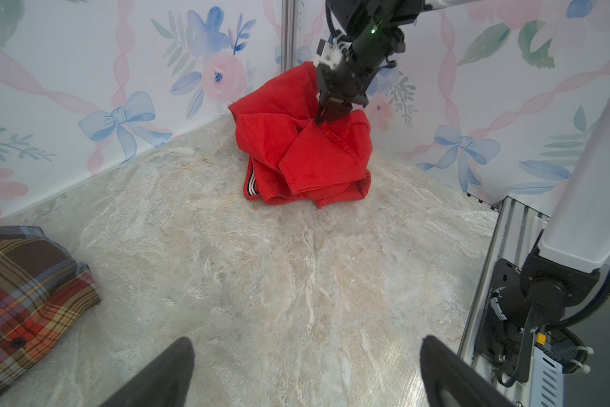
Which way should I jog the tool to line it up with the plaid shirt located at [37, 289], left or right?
Relative to my fingers, the plaid shirt located at [37, 289] is on my left.
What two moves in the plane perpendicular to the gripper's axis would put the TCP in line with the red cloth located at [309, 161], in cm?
The sideways and vertical offset from the gripper's axis to the red cloth located at [309, 161] is 0.8cm right and 3.5cm down.
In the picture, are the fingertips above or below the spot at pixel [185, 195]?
In the picture, the fingertips are below the spot at pixel [185, 195].
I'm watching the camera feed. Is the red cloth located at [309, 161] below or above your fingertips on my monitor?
In the image, the red cloth located at [309, 161] is above the fingertips.
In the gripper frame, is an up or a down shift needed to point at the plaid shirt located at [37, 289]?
For pointing at the plaid shirt located at [37, 289], the required vertical shift in the tool frame is down.
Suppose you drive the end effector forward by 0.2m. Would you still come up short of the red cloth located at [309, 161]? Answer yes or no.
Yes.
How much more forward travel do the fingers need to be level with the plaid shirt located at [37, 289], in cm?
The along-axis distance from the fingertips to the plaid shirt located at [37, 289] works out to 15.8cm.
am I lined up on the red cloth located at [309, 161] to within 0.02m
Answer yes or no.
No.
